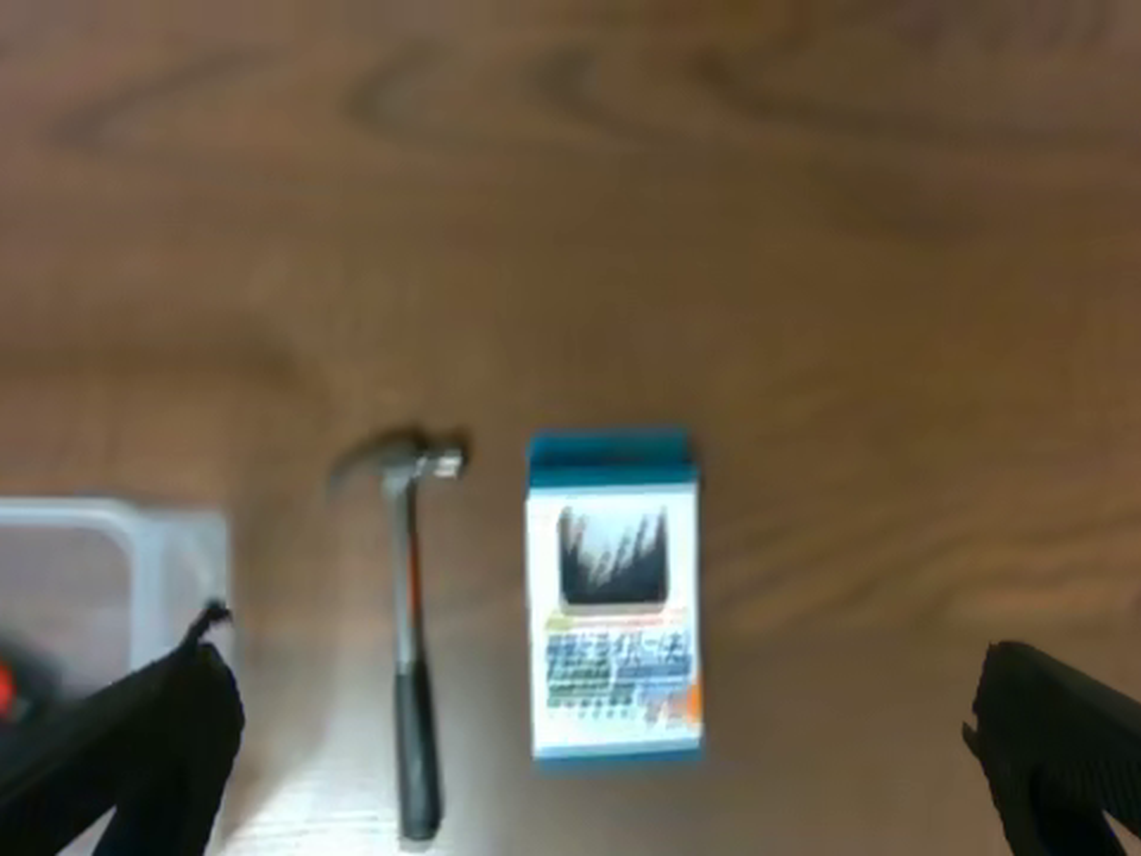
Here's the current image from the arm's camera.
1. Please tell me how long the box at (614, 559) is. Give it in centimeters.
roughly 14.7 cm
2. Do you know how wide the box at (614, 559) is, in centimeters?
roughly 7.5 cm
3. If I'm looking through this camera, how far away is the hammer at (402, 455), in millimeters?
roughly 351 mm
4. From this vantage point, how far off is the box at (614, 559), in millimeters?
roughly 346 mm
